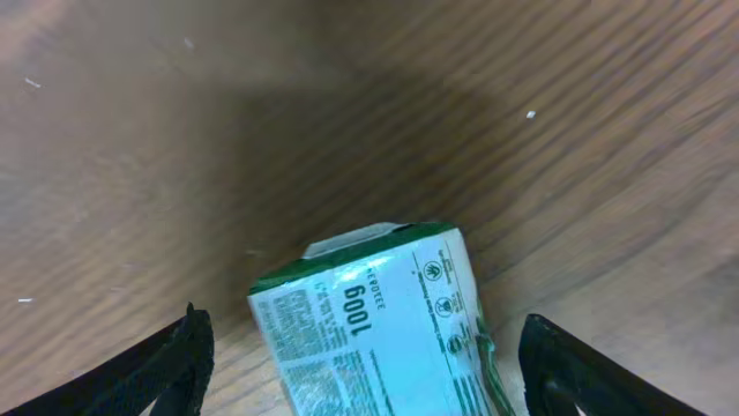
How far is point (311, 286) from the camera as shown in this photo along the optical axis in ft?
0.29

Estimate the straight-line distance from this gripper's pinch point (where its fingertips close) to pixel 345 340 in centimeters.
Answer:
1.1

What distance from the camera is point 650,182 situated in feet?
0.37

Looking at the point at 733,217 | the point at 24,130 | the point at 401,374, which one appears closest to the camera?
the point at 401,374

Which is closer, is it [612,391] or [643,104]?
[612,391]

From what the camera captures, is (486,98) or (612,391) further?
(486,98)

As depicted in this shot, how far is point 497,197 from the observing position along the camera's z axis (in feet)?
0.38

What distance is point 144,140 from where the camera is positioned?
0.419ft

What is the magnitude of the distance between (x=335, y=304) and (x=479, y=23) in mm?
96

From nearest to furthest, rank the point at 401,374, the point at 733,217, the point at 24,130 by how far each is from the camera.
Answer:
the point at 401,374 < the point at 733,217 < the point at 24,130

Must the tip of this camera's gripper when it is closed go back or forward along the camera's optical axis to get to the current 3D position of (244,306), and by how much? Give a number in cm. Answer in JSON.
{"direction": "forward", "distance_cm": 2.9}

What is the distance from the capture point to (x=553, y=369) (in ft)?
0.26

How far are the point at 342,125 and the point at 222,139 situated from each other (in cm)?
4.1

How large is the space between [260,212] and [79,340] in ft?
0.26

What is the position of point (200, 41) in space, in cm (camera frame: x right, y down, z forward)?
(-5.6, -5.6, 12.6)

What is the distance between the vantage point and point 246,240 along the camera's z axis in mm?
124

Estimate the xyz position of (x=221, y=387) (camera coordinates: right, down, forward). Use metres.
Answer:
(-0.049, 0.061, 0.125)

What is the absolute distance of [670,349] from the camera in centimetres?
11.1

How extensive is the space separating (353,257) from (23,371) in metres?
0.13

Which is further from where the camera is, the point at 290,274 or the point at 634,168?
the point at 634,168

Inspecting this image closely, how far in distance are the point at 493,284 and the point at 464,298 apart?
0.03 meters

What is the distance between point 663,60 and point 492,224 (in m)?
0.07

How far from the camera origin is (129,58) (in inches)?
5.06

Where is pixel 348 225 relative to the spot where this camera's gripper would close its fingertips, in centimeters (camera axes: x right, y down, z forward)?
(-0.6, -2.9, 2.6)

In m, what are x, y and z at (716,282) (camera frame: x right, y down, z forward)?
(0.104, 0.023, 0.110)

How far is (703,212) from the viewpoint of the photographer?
4.35 inches

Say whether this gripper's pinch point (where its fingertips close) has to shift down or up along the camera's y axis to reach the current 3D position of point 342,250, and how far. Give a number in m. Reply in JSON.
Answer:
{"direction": "up", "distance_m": 0.023}
